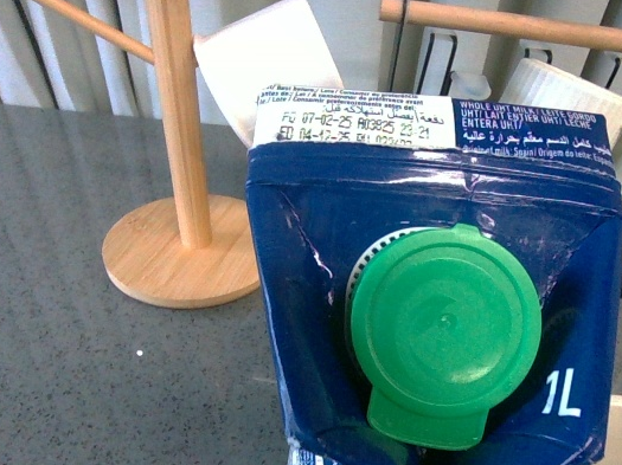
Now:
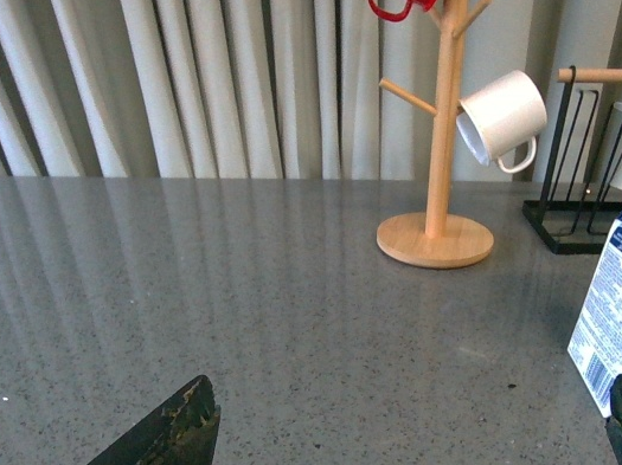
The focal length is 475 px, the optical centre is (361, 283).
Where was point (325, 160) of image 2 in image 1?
[110, 85]
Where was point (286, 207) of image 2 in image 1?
[20, 163]
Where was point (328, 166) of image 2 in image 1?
[116, 94]
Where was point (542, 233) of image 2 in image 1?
hidden
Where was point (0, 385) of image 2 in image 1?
out of view
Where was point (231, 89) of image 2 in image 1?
out of view
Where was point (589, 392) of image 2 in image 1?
out of view
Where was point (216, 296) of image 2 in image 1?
out of view
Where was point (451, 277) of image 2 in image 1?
[189, 325]
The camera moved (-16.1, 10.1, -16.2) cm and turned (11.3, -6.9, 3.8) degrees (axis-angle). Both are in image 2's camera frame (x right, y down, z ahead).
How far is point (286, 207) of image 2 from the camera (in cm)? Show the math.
Match in image 1: (20, 163)
Lens distortion: small
Corrected for the turn = (20, 163) rotated by (-11.3, 6.9, -3.8) degrees = (103, 283)
Shift in x = 103 - 286 = -183 px
Pixels from centre = 103 - 361 = -258 px
Depth = (focal length · move right - pixels from centre · move ahead) / shift = (475 · (-16.1) - (-258) · (-16.2)) / (-183) = (-7647.5 - 4179.6) / (-183) = -11827.1 / (-183) = 64.6 cm
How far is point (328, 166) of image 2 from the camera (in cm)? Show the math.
Match in image 1: (116, 94)
Lens distortion: small
Corrected for the turn = (116, 94) rotated by (-11.3, 6.9, -3.8) degrees = (187, 215)
Shift in x = 187 - 328 = -141 px
Pixels from centre = 187 - 361 = -174 px
Depth = (focal length · move right - pixels from centre · move ahead) / shift = (475 · (-16.1) - (-174) · (-16.2)) / (-141) = (-7647.5 - 2818.8) / (-141) = -10466.3 / (-141) = 74.2 cm
